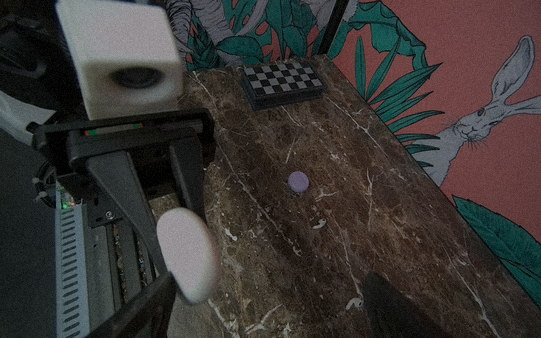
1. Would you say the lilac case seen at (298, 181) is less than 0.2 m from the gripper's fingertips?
no
